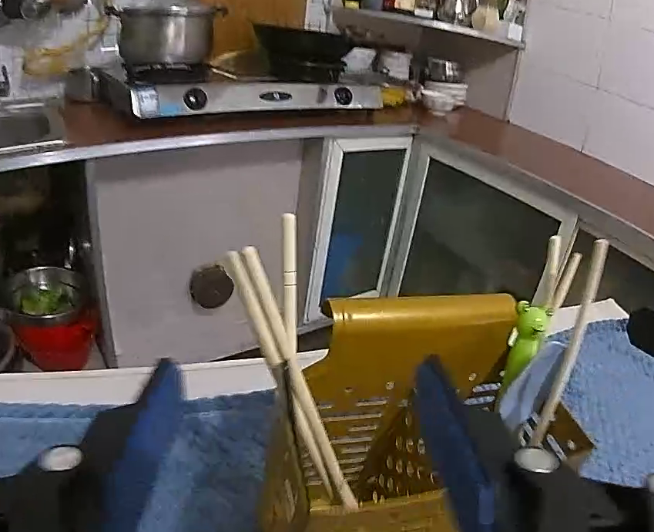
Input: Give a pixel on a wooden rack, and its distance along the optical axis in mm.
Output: no wooden rack visible
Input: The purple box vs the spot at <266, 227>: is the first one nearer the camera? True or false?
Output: not in frame
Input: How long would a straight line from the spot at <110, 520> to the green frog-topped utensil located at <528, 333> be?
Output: roughly 222 mm
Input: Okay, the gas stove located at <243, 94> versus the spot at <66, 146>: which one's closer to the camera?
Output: the spot at <66, 146>
